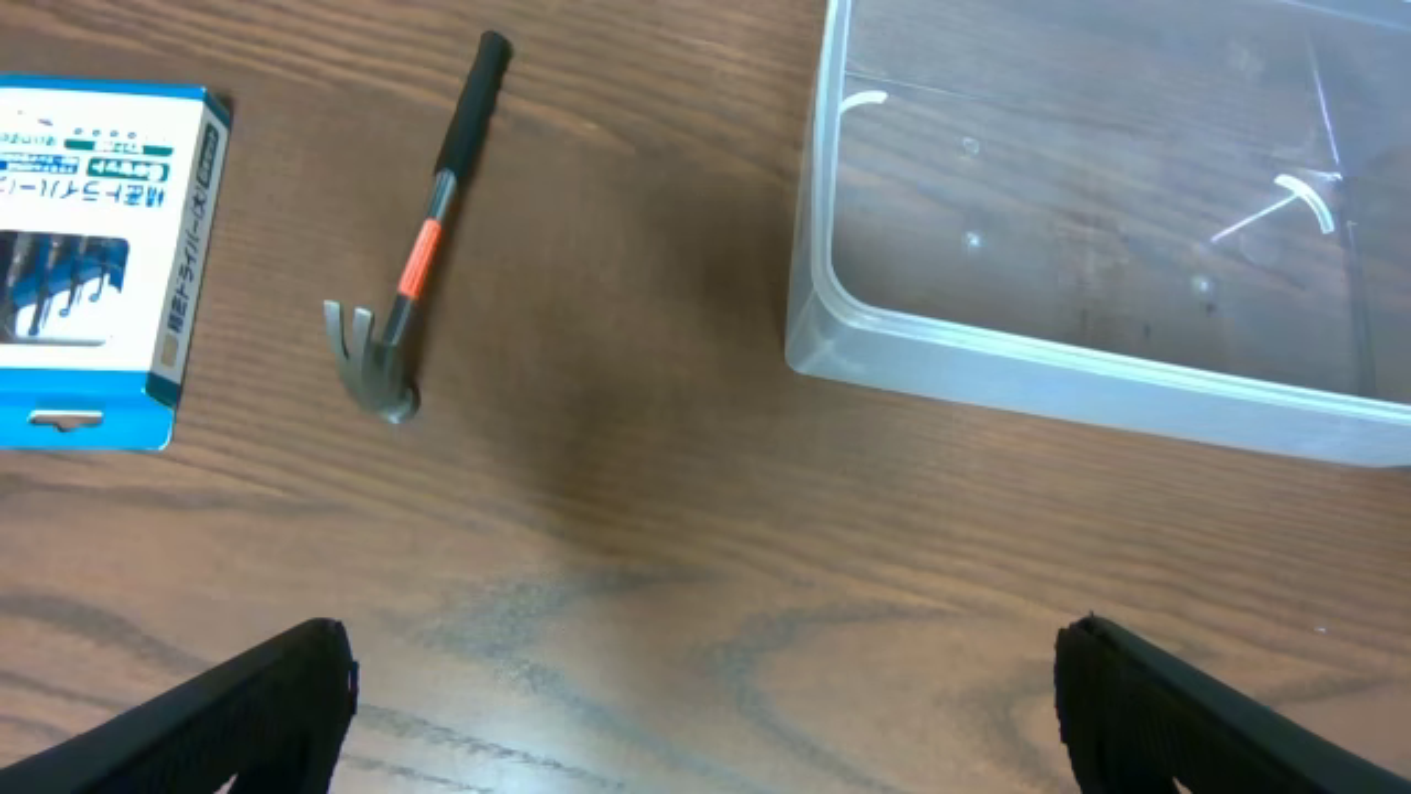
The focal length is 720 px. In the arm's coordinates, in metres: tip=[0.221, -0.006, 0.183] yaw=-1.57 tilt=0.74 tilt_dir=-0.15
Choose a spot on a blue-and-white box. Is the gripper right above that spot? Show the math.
Blue-and-white box: pixel (111, 144)
Spot straight below the gripper: (638, 615)
Gap right in the image ≈ -0.216 m
Gap up in the image ≈ 0.178 m
Image right, in the arm's axes = (cos(yaw), sin(yaw)) = (cos(-1.57), sin(-1.57)) = (0.001, -1.000)
Image up, in the arm's axes = (-sin(yaw), cos(yaw)) = (1.000, 0.001)
Move = gap right · image right + gap up · image up = -0.216 · (0.001, -1.000) + 0.178 · (1.000, 0.001) = (0.178, 0.216) m
Target = tip + move = (0.221, -0.006) + (0.178, 0.216) = (0.399, 0.210) m
Length of the move = √(0.178² + 0.216²) = 0.280 m
Lined up (within 0.02 m)? 0.280 ≥ 0.02, so no
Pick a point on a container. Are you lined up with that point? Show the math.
Container: pixel (1105, 234)
Spot straight below the gripper: (638, 615)
Gap right in the image ≈ 0.225 m
Gap up in the image ≈ 0.181 m
Image right, in the arm's axes = (cos(yaw), sin(yaw)) = (cos(-1.57), sin(-1.57)) = (0.001, -1.000)
Image up, in the arm's axes = (-sin(yaw), cos(yaw)) = (1.000, 0.001)
Move = gap right · image right + gap up · image up = 0.225 · (0.001, -1.000) + 0.181 · (1.000, 0.001) = (0.181, -0.225) m
Target = tip + move = (0.221, -0.006) + (0.181, -0.225) = (0.402, -0.231) m
Length of the move = √(0.181² + (-0.225)²) = 0.289 m
Lined up (within 0.02 m)? 0.289 ≥ 0.02, so no
